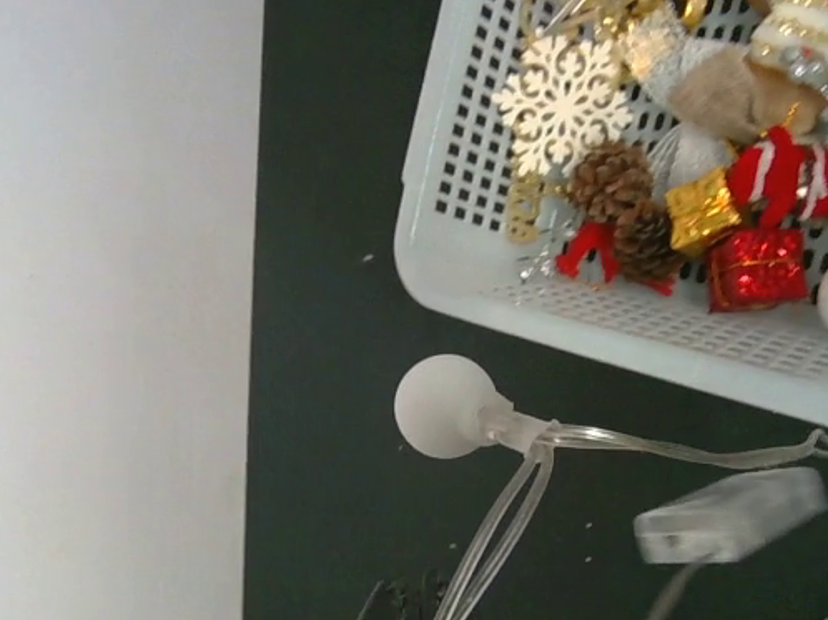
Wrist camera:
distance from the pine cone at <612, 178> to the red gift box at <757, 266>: 3.6 inches
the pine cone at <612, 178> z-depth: 13.7 inches
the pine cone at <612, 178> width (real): 1.7 inches
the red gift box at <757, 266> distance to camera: 11.9 inches
